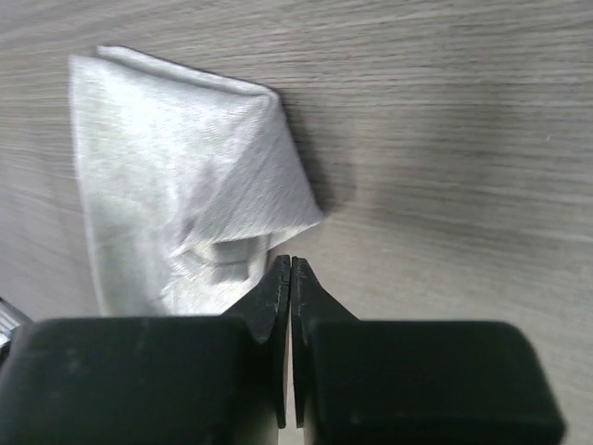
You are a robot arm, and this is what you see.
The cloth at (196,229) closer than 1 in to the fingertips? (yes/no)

No

